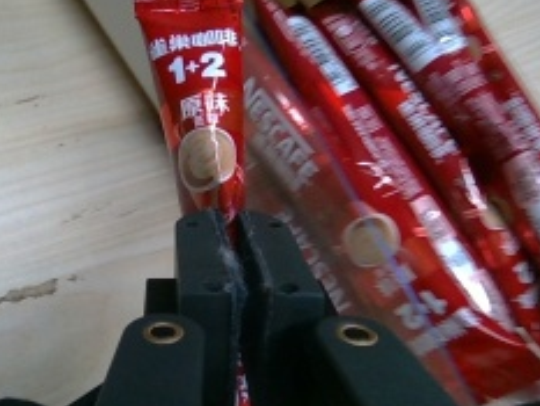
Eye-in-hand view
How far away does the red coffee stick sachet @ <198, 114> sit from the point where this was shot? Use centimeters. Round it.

About 11 centimeters.

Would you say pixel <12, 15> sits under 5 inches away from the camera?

No.

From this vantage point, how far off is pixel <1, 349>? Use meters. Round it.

About 0.14 meters.

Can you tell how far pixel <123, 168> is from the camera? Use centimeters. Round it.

About 20 centimeters.

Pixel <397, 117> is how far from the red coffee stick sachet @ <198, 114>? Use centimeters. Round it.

About 11 centimeters.

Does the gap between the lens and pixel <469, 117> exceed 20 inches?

No.

